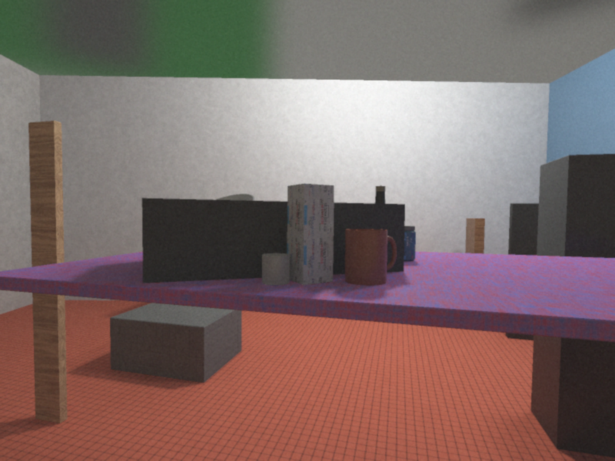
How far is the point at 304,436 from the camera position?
5.185ft

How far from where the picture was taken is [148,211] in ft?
2.30

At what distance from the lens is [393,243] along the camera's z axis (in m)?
0.77

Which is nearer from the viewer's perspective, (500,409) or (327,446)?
(327,446)

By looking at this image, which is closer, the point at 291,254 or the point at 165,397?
the point at 291,254

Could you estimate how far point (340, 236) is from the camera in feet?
2.72

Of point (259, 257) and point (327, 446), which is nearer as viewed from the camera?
point (259, 257)

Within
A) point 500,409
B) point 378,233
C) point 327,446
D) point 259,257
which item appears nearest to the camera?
point 378,233

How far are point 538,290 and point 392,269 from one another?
0.31 m

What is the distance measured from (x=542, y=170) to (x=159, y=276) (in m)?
1.80

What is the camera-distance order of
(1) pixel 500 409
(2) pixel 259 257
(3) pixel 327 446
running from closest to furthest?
(2) pixel 259 257 < (3) pixel 327 446 < (1) pixel 500 409

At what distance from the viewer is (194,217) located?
2.387 ft

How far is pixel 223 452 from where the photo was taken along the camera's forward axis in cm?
146.7

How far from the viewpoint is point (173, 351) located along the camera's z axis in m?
2.11

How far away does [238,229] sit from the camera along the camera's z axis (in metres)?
0.76

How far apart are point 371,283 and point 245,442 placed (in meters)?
1.23

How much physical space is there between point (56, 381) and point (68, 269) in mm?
1147

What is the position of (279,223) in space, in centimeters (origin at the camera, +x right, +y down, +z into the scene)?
(-6.2, -1.5, 78.3)

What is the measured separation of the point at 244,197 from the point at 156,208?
25.1 centimetres

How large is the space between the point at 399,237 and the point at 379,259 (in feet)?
0.64

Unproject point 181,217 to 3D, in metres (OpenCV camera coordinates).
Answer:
(-0.257, -0.027, 0.720)

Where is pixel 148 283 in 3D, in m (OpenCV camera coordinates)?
(-0.315, 0.106, 0.698)

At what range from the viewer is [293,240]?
736 mm
